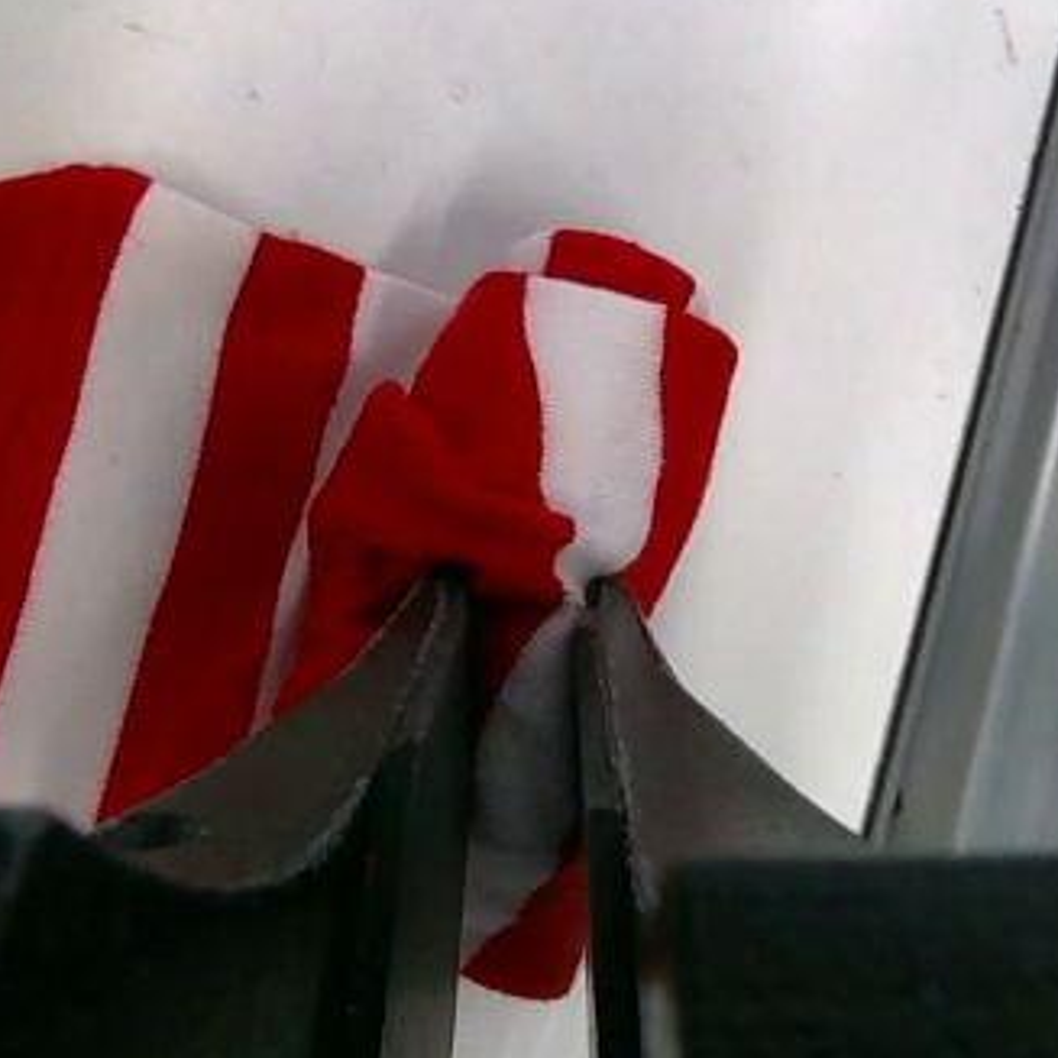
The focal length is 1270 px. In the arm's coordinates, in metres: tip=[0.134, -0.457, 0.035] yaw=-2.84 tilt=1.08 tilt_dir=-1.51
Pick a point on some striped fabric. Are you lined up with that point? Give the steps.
Striped fabric: at (118, 461)
Going straight down, the gripper lands at: (533, 605)
Gap right in the image ≈ -0.046 m
Gap up in the image ≈ 0.016 m
Image right, in the arm's axes = (cos(yaw), sin(yaw)) = (cos(-2.84), sin(-2.84)) = (-0.955, -0.297)
Image up, in the arm's axes = (-sin(yaw), cos(yaw)) = (0.297, -0.955)
Move = gap right × image right + gap up × image up = -0.046 × (-0.955, -0.297) + 0.016 × (0.297, -0.955) = (0.049, -0.002) m
Target = tip + move = (0.134, -0.457) + (0.049, -0.002) = (0.183, -0.459) m
Distance to move = √(0.049² + (-0.002)²) = 0.049 m
Lined up (within 0.02 m)? 0.049 ≥ 0.02, so no
